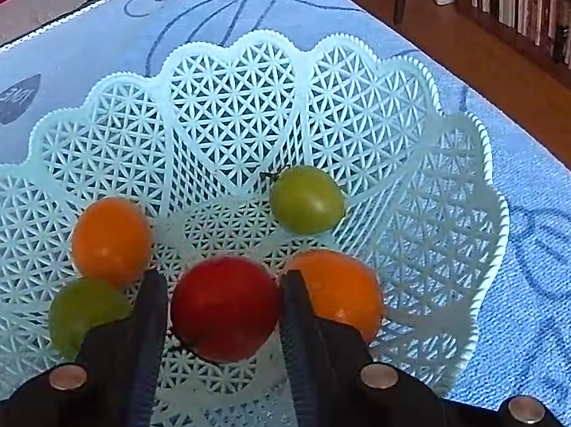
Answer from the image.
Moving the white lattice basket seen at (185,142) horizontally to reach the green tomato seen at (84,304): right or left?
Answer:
left
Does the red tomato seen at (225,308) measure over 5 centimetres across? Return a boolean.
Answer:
False
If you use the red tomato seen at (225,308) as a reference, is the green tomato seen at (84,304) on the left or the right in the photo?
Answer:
left
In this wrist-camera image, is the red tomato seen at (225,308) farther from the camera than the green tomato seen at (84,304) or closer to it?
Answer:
closer
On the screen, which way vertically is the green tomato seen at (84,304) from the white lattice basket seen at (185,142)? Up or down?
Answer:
down
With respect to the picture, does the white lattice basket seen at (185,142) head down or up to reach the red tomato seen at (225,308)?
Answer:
down
